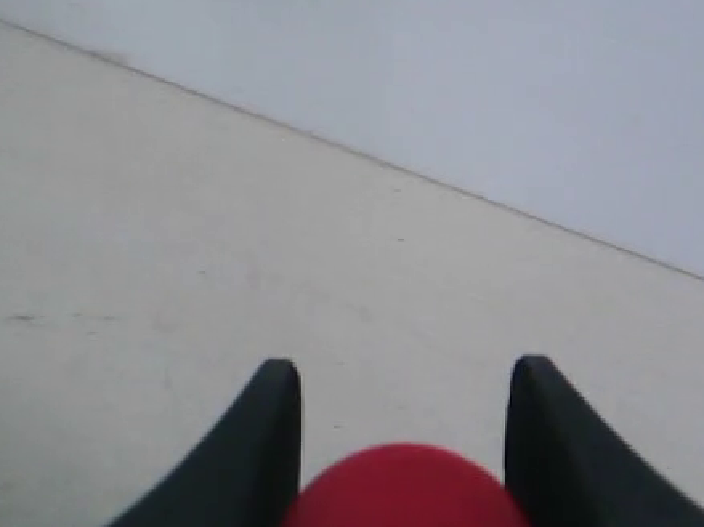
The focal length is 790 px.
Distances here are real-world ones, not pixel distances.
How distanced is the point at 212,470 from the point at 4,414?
249 mm

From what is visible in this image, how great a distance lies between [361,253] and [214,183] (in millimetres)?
72

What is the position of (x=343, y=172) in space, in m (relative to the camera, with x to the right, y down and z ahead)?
(-0.004, -0.043, 0.369)

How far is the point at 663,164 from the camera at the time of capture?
0.33 metres

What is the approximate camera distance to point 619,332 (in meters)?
0.38

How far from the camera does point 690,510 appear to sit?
0.08 metres

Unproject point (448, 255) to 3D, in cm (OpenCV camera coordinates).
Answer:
(4.5, -0.4, 36.8)

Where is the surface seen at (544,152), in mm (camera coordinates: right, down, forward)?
(85, -49, 340)

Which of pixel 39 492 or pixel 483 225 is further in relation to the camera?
pixel 483 225

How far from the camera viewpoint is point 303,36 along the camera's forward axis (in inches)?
12.64

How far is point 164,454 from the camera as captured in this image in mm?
316

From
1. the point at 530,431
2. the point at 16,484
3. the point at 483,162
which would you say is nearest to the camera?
the point at 530,431

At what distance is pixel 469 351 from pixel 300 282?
0.268ft

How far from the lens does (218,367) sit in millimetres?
331

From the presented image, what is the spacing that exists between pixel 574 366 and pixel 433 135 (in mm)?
126

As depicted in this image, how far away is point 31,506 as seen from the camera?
0.991 ft

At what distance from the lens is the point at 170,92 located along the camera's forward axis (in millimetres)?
360

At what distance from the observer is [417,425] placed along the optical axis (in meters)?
0.34

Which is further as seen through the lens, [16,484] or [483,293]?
[483,293]

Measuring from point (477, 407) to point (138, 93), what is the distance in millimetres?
205

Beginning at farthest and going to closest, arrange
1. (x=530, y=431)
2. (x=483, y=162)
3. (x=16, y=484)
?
1. (x=483, y=162)
2. (x=16, y=484)
3. (x=530, y=431)

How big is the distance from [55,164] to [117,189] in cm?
2.7

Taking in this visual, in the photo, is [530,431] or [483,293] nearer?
[530,431]
